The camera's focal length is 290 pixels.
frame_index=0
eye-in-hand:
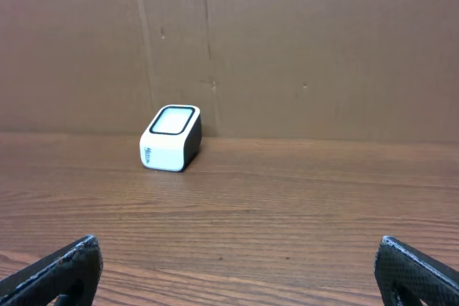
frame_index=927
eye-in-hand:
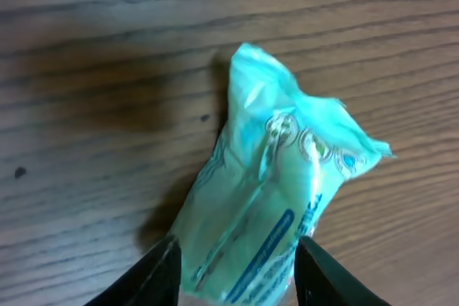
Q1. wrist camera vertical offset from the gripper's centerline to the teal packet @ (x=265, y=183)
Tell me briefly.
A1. 0.5 inches up relative to the gripper axis.

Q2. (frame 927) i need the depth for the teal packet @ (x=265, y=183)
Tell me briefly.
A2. The teal packet @ (x=265, y=183) sits about 4.3 inches away.

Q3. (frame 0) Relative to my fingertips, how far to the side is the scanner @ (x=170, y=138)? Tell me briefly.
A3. 4.7 inches left or so.

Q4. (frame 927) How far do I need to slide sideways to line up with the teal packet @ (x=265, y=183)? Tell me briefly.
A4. Estimate: 0.4 inches right.

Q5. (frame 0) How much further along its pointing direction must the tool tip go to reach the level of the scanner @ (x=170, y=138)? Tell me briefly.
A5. 15.5 inches in the pointing direction.

